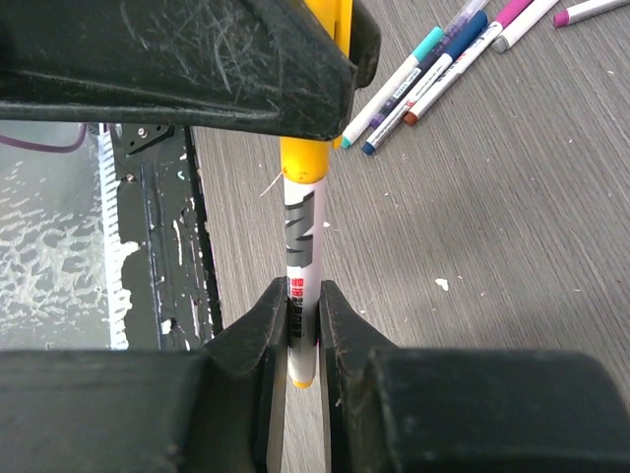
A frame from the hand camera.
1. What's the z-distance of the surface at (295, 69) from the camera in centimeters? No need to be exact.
That's 7 cm.
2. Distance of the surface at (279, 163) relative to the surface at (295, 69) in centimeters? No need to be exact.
Close to 30 cm.
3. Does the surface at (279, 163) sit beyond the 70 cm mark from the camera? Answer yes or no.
No.
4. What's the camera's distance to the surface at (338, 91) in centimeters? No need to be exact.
The camera is 7 cm from the surface at (338, 91).
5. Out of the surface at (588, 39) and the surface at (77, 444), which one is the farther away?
The surface at (588, 39) is deeper.
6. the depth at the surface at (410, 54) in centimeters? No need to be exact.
About 32 cm.
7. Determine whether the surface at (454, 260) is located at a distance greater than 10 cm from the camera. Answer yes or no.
Yes.
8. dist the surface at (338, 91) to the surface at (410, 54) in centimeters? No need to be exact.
About 29 cm apart.
